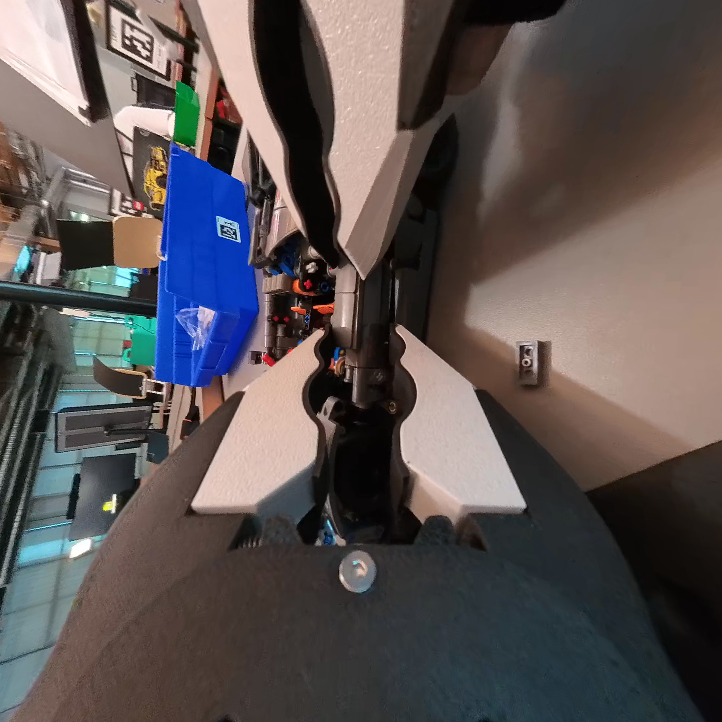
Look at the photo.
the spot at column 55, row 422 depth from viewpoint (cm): 117.8
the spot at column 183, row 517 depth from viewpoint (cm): 6.1
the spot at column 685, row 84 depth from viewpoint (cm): 8.5
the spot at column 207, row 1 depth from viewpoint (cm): 7.5
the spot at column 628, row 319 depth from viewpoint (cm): 9.2
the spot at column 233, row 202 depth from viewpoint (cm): 45.8
